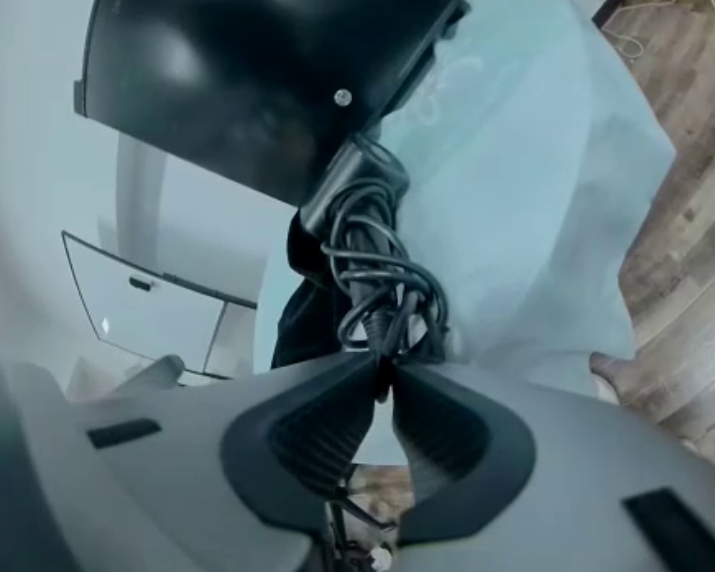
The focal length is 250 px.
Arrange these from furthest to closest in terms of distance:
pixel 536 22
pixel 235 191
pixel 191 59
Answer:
pixel 235 191 → pixel 191 59 → pixel 536 22

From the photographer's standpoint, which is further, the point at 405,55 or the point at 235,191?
the point at 235,191

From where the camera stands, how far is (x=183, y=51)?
7.46 inches

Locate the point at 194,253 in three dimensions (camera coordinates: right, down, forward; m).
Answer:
(-0.933, -0.148, 1.296)

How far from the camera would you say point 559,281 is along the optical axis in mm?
104

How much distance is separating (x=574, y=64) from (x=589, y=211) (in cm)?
10.8

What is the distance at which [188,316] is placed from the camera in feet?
4.07

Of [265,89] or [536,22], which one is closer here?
[536,22]

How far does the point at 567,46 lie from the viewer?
8.4 cm

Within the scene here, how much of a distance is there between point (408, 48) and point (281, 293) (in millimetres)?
517

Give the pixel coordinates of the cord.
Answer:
(382, 281)

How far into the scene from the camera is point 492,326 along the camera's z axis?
0.442 feet

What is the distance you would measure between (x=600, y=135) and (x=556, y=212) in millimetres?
52

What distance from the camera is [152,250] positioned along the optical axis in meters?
1.24

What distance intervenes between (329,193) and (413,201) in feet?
0.27

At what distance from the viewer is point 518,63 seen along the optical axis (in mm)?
121

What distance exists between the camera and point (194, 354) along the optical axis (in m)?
1.60

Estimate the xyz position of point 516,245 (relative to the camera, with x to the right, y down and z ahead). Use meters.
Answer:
(0.093, -0.020, 0.126)
